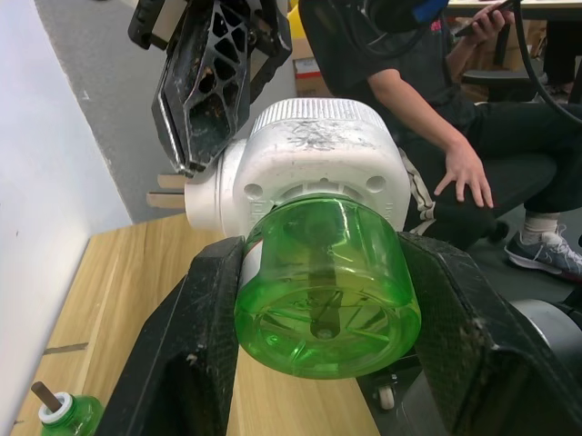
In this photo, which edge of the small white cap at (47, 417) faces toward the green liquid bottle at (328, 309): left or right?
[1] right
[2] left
[1]
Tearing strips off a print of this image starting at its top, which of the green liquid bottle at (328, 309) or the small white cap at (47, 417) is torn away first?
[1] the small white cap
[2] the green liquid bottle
[2]
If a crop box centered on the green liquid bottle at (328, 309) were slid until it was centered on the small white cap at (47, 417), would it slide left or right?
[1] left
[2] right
[1]
